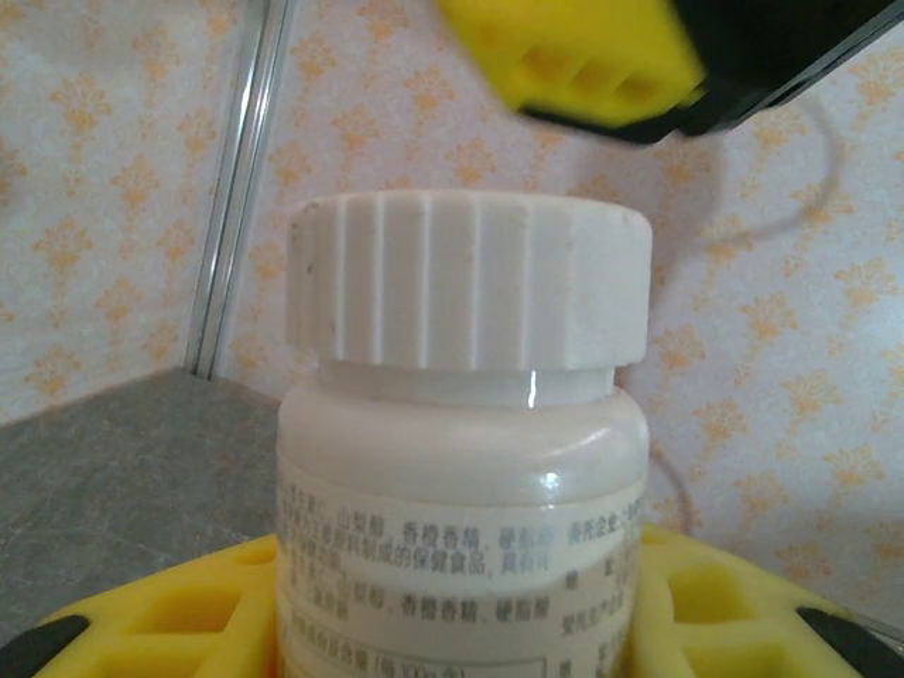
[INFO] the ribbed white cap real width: 0.018 m
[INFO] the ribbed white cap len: 0.043 m
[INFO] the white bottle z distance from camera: 0.056 m
